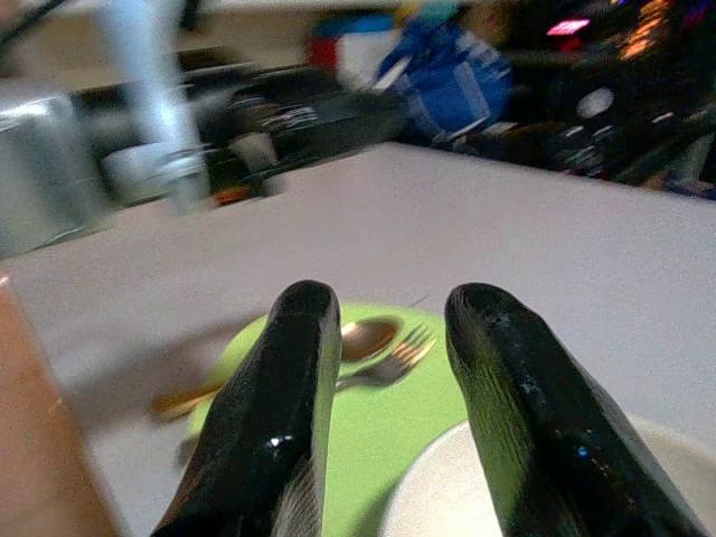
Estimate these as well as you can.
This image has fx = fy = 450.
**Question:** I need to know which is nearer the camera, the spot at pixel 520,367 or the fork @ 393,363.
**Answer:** The spot at pixel 520,367.

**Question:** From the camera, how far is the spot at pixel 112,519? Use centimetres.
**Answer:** 23.5 cm.

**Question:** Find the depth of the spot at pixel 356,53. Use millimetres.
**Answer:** 1021 mm.

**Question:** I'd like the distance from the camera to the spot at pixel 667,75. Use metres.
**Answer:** 0.960 m.

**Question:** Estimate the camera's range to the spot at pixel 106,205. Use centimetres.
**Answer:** 17.8 cm.

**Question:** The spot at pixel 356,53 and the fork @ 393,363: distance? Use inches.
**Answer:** 35.0 in.

